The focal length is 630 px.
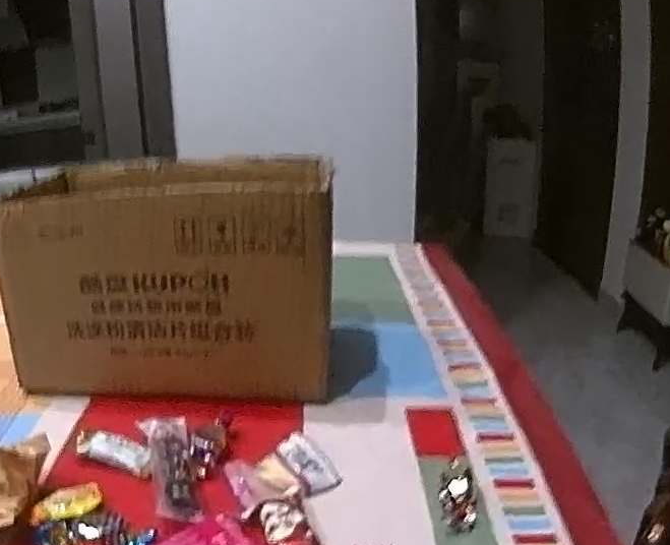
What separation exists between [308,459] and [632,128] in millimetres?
2564

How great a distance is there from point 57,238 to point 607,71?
9.313 ft

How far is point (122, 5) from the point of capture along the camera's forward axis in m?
1.496

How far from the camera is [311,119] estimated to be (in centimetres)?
151.7

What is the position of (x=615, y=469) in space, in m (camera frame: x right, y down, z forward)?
(0.803, 0.489, 1.570)

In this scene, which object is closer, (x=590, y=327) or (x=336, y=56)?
(x=336, y=56)

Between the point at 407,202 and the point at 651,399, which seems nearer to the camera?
the point at 407,202

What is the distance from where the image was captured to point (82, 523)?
277 millimetres

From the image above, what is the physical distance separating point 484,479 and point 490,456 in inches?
1.00

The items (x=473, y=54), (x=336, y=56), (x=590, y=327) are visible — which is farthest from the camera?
(x=473, y=54)

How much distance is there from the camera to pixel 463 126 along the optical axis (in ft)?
12.498

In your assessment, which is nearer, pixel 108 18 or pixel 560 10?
pixel 108 18

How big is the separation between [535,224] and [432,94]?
1.010 m

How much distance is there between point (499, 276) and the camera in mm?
3064

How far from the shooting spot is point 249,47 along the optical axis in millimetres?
1450

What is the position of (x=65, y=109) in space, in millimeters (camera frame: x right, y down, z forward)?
(-1516, -1034, 3403)

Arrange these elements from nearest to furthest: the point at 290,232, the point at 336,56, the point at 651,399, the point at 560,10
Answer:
the point at 290,232
the point at 336,56
the point at 651,399
the point at 560,10

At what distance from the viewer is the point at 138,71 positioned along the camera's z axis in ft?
4.847

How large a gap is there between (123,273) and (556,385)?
6.142 ft

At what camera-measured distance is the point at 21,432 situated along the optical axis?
380 millimetres

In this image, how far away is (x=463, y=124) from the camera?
3814mm

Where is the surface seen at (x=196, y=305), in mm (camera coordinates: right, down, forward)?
(-89, 21, 400)

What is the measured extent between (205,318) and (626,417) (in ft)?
5.932
